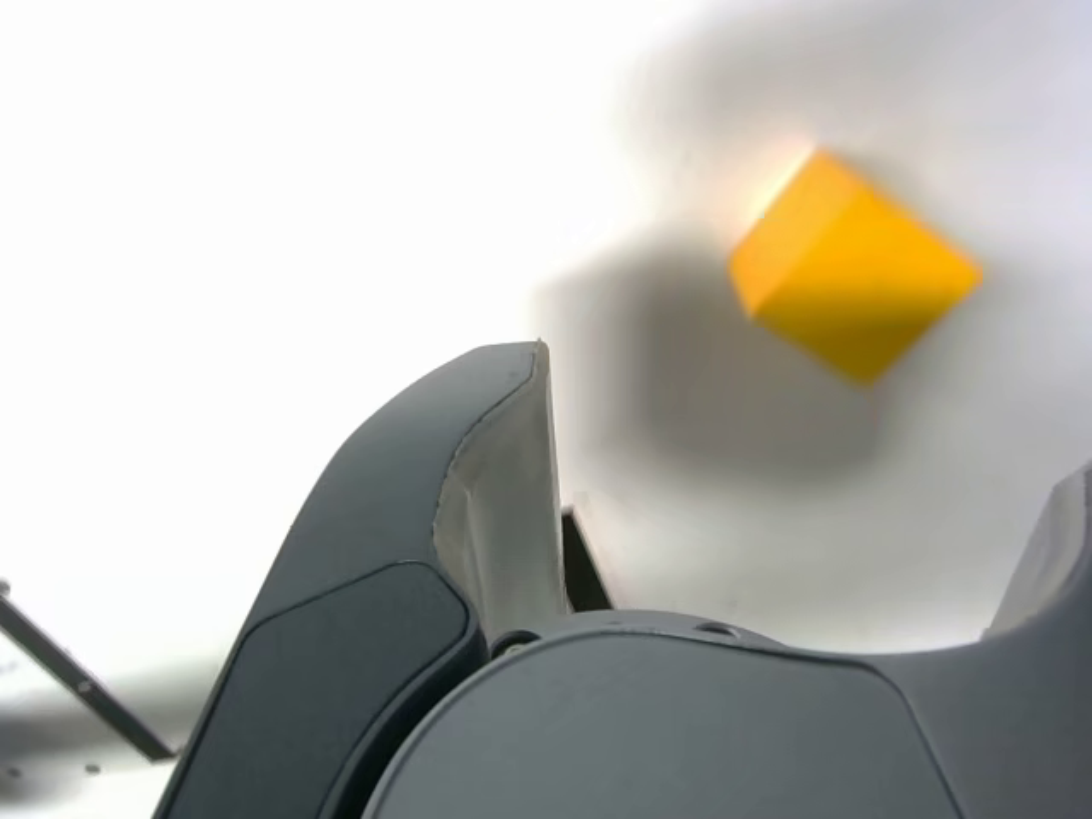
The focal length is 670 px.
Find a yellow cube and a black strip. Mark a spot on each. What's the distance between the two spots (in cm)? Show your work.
Yellow cube: at (836, 268), depth ≈ 15.9 cm
Black strip: at (99, 707), depth ≈ 34.7 cm
Difference across the image ≈ 35.8 cm
Depth difference = 34.7 - 15.9 = 18.8 cm
Total distance = sqrt(difference across the image^2 + depth difference^2) = sqrt(35.8^2 + 18.8^2) = 40.4 cm
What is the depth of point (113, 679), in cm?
33.4
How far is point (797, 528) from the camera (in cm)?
25.3
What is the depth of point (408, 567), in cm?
7.3
